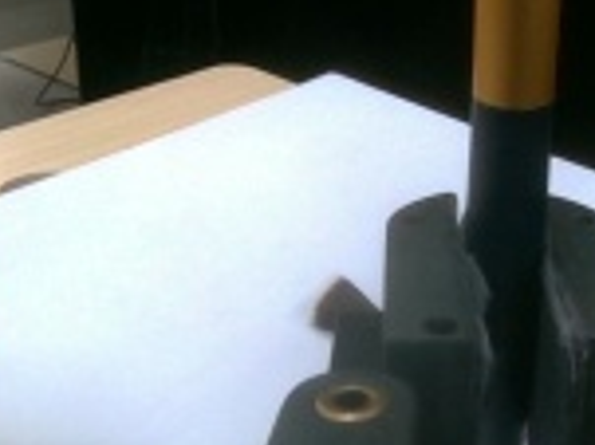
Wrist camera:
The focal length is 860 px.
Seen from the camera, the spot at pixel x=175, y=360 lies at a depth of 36.5 centimeters.
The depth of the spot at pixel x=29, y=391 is 34.6 centimeters.
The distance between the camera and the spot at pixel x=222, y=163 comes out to 52.2 centimeters.
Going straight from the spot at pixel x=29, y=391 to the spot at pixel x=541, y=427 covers 29.0 centimeters.
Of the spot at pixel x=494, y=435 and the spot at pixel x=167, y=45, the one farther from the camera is the spot at pixel x=167, y=45.
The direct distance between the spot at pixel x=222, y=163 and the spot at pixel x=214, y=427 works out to 22.1 centimeters.
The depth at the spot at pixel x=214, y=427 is 33.3 centimeters.
